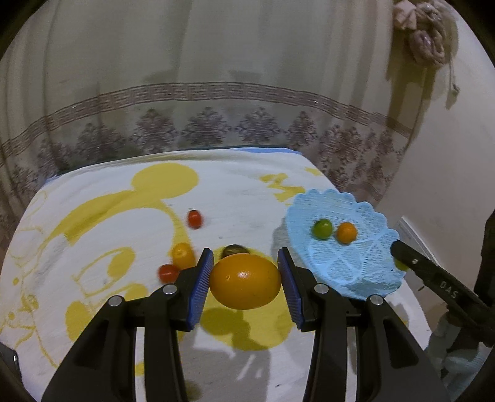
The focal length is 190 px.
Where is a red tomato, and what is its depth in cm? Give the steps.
Position in the image: (195, 219)
Edge pixels: (195, 209), (195, 228)
Span in pixels = 228 - 209 = 19 px
Physical span ≈ 3.1 cm
Distance from the camera = focal length × physical span / span in pixels = 190 × 3.1 / 19 = 31.0 cm
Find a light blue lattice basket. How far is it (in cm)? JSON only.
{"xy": [359, 270], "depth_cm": 25.7}
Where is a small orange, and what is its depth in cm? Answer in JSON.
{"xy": [243, 281], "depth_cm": 9.8}
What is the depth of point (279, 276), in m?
0.11
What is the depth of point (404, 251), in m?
0.14
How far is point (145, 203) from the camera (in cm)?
32.0
